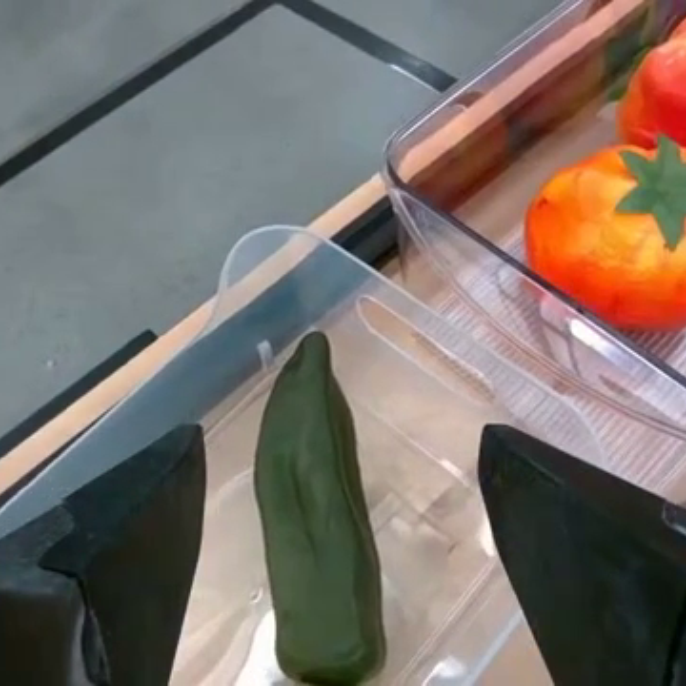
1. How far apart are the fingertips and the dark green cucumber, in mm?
106 mm
